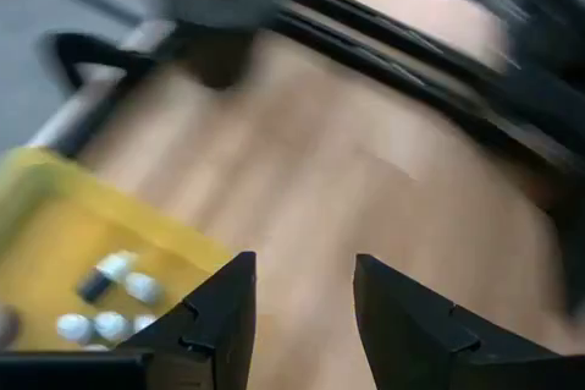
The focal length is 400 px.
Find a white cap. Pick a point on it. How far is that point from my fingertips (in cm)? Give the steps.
Where the fingertips would meet: pixel (312, 274), depth ≈ 11.0 cm
White cap: pixel (143, 287), depth ≈ 30.4 cm
Forward = object depth − fingertip depth = 30.4 − 11.0 = 19.4 cm
Right of the fingertips ≈ -11.2 cm
Down from the fingertips ≈ 4.5 cm
Distance = √(forward² + right² + down²) = √(19.4² + (-11.2)² + 4.5²) = 22.8 cm
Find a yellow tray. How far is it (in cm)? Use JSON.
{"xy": [18, 245], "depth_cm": 31.4}
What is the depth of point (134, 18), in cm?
147.7
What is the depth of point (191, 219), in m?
0.34
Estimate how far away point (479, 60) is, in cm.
44.4
